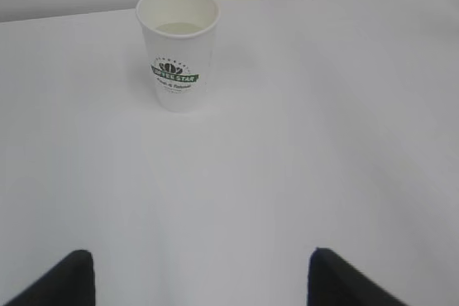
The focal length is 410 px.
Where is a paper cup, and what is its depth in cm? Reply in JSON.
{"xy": [178, 49], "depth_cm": 39.8}
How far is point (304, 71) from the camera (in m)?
0.532
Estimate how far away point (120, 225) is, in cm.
39.3
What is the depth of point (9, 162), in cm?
43.8
